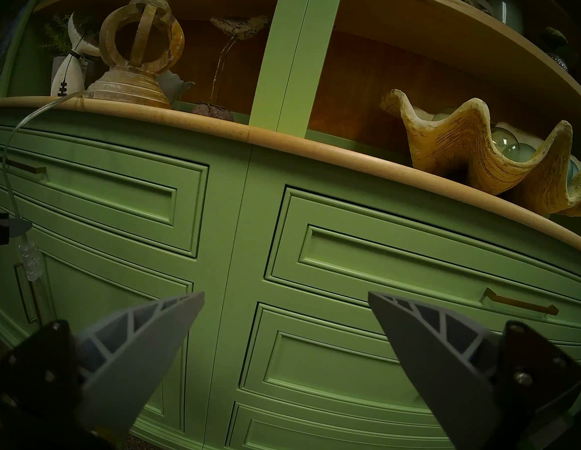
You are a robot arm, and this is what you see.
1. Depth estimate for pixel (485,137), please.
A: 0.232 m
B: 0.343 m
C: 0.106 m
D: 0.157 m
B
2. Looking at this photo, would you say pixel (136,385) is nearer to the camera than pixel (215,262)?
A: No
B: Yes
B
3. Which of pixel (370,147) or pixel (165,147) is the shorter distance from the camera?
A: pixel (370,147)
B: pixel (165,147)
B
